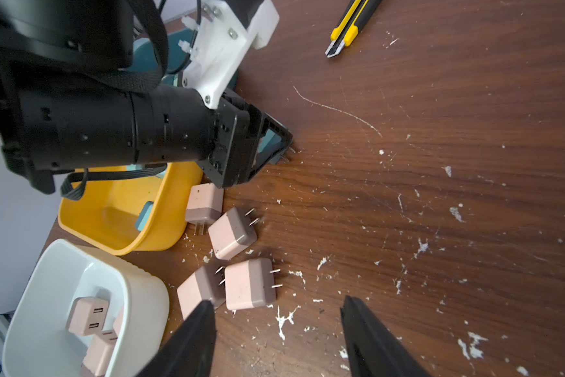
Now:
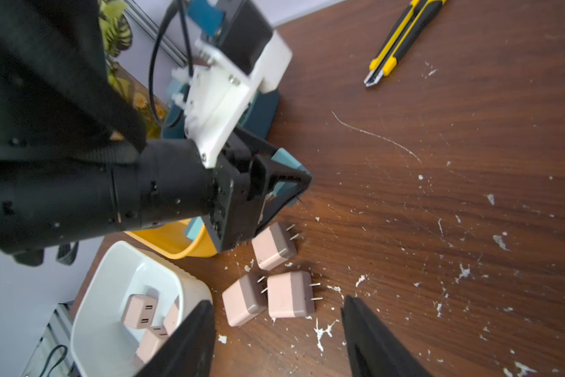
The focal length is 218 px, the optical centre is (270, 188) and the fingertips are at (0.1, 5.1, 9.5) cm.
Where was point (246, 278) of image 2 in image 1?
[202, 270]
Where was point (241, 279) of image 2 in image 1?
[197, 271]
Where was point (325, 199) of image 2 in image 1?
[286, 180]
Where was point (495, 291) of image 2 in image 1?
[451, 264]
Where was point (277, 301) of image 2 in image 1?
[235, 292]
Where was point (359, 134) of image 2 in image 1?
[320, 109]
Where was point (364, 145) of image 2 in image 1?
[326, 121]
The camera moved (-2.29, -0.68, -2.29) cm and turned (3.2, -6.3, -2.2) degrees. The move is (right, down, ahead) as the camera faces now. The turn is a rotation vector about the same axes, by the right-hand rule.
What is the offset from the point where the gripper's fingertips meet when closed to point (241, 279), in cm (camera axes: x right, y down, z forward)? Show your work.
Same point in image 1: (197, 271)
Lens distortion: small
Without the rotation = (197, 271) rotated by (-3.2, 6.3, 2.2) degrees = (218, 280)
Disparity in x = 218 − 241 = -23 px
Pixels from centre = 218 − 270 = -52 px
Depth = (focal length × move right − pixels from centre × move ahead) / disparity = (218 × (-2.29) − (-52) × (-2.29)) / (-23) = (-499.22 − 119.08) / (-23) = -618.3 / (-23) = 26.9 cm
Right of the camera ≈ -3.6 cm
Down from the camera ≈ 10.4 cm
Offset = (right, down, depth) − fingertips = (-3.6, 10.4, 26.9) − (0.1, 5.1, 9.5) = (-3.7, 5.3, 17.4) cm
Between the fingers? no
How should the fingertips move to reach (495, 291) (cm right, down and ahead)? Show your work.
Same point in image 1: (451, 264)
Lens distortion: small
Without the rotation = (451, 264) rotated by (-3.2, 6.3, 2.2) degrees = (497, 296)
Disparity in y = 296 − 291 = 5 px, too small to triangulate
Depth by eye ≈ 17.7 cm
Right of the camera ≈ 18.4 cm
Down from the camera ≈ 7.9 cm
Offset = (right, down, depth) − fingertips = (18.4, 7.9, 17.7) − (0.1, 5.1, 9.5) = (18.3, 2.8, 8.2) cm
Between the fingers? no
